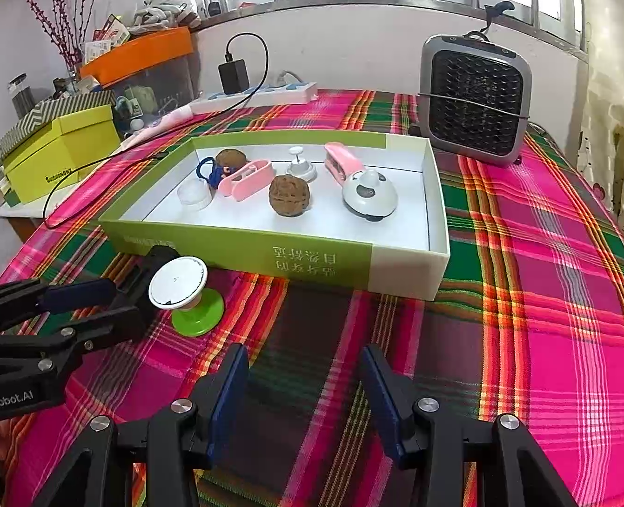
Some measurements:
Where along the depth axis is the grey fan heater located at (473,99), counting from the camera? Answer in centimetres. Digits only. 21.6
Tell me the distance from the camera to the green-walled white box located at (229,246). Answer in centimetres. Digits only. 15.4
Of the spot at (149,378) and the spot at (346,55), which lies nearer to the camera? spot at (149,378)
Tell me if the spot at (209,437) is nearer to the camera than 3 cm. no
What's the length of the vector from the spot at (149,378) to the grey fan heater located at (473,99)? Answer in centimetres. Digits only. 34.0
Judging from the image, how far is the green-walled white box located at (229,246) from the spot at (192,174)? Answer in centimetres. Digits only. 17.0
